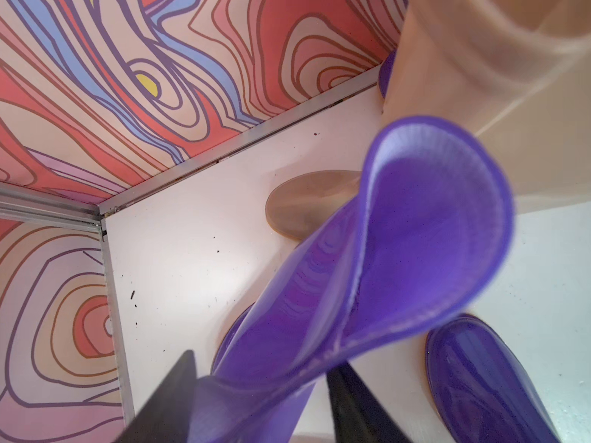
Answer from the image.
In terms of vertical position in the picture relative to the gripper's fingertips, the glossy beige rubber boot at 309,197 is further up.
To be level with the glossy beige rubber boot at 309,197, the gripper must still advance 21 cm.
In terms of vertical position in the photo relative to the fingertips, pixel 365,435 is further down.
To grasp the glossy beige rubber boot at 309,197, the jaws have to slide right.
